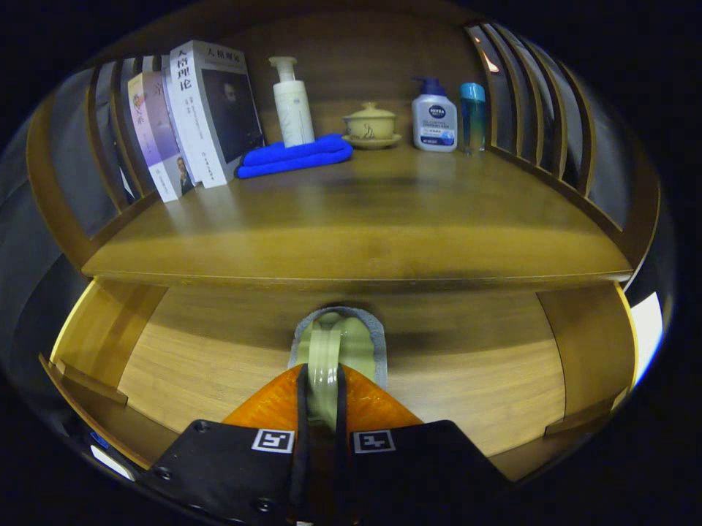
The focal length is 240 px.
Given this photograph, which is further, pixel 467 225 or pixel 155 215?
pixel 155 215

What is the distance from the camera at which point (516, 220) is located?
0.461ft

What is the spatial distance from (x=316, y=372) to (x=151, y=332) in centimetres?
23.3

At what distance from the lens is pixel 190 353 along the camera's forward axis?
0.601 ft

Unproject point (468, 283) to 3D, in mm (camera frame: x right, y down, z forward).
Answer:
(56, 11, 103)

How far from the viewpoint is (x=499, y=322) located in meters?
0.200

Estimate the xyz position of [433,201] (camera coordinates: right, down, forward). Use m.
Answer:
(0.061, -0.052, 0.164)

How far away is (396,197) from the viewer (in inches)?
6.71

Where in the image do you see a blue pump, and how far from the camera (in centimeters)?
[434,117], 24.8 centimeters

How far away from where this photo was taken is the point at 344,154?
0.241 m

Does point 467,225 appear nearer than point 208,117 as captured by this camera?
Yes

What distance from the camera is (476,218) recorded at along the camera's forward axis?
0.144 metres

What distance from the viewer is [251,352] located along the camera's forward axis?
0.189 metres

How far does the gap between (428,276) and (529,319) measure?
19.4cm

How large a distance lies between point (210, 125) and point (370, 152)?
204 mm

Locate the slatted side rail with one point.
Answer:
(105, 139)

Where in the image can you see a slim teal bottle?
(472, 116)

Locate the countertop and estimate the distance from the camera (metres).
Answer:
(365, 234), 0.135 metres

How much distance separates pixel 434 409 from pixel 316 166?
0.293 m

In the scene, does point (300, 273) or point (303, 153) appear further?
point (303, 153)

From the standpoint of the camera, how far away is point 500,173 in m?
0.223

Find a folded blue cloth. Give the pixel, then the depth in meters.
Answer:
(296, 155), 0.238 meters

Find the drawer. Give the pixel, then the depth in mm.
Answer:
(205, 365), 175 mm
